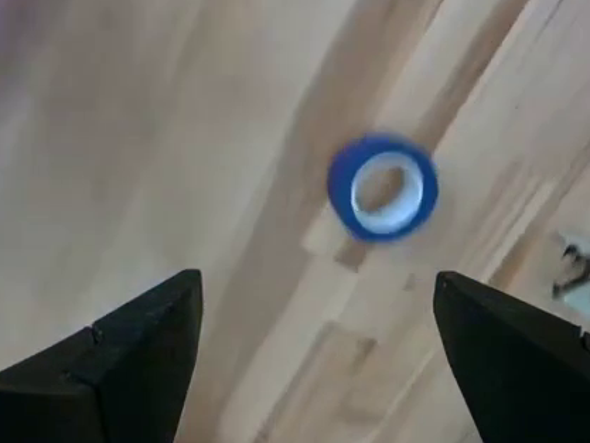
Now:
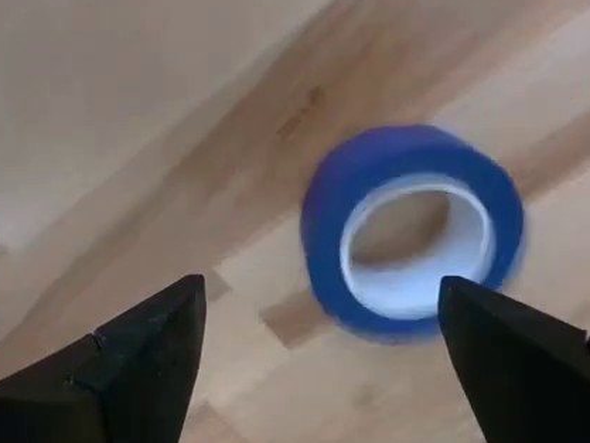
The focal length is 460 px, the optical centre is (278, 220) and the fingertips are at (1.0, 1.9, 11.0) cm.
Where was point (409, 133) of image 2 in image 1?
[370, 138]
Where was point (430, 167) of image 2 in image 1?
[385, 149]
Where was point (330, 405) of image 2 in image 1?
[390, 296]
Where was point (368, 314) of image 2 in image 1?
[382, 232]
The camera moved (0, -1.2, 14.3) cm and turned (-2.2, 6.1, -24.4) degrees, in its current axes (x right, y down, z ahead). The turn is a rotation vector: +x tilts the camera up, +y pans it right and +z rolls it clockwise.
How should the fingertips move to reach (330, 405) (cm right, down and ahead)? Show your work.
Match in image 1: (390, 296)
Lens distortion: small
Corrected for the turn = (390, 296) rotated by (2.2, -6.1, 24.4) degrees = (304, 306)
Shift in y = 306 − 405 = -99 px
Pixels from centre = 306 − 220 = 86 px
Depth = (focal length × move down − pixels from centre × move ahead) / shift = (460 × (-1.2) − 86 × 14.3) / (-99) = (-552 − 1229.8) / (-99) = -1781.8 / (-99) = 18.0 cm
Right of the camera = (x − centre x) × depth / focal length = (330 − 278) × 18.0 / 460 = 2.0 cm
Down from the camera = (y − centre y) × depth / focal length = (405 − 220) × 18.0 / 460 = 7.2 cm
From the fingertips = (right, down, depth) − fingertips = (2.0, 7.2, 18.0) − (1.0, 1.9, 11.0) = (1.0, 5.3, 7.0) cm
Between the fingers? no
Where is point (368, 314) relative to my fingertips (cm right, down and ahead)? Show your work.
Match in image 1: (382, 232)
Lens distortion: small
Corrected for the turn = (382, 232) rotated by (2.2, -6.1, 24.4) degrees = (323, 246)
Shift in y = 246 − 314 = -68 px
Pixels from centre = 246 − 220 = 26 px
Depth = (focal length × move down − pixels from centre × move ahead) / shift = (460 × (-1.2) − 26 × 14.3) / (-68) = (-552 − 371.8) / (-68) = -923.8 / (-68) = 13.6 cm
Right of the camera = (x − centre x) × depth / focal length = (368 − 278) × 13.6 / 460 = 2.7 cm
Down from the camera = (y − centre y) × depth / focal length = (314 − 220) × 13.6 / 460 = 2.8 cm
From the fingertips = (right, down, depth) − fingertips = (2.7, 2.8, 13.6) − (1.0, 1.9, 11.0) = (1.7, 0.9, 2.6) cm
Between the fingers? no
